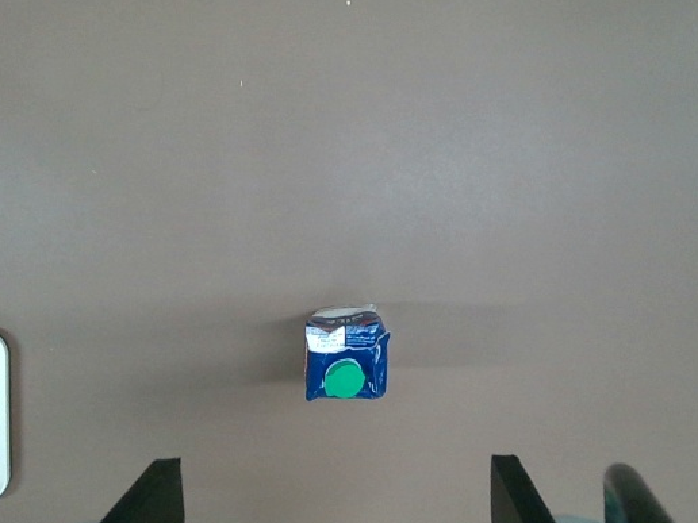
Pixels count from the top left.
What is the true 3D distance from point 441,370 to point 401,264, in m?
0.142 m
please estimate depth for point 207,76
[m]
0.621 m
Distance of point 203,73 relative to point 134,372, in m?
0.370 m
Roughly how far is point 221,196 from point 104,368 in the actual scene, in m?
0.257 m
Checking: how far is point 104,368 from my camera right now, in m?
0.651 m
Can you tell how far point 134,372 is from the camera, in m?
0.651 m
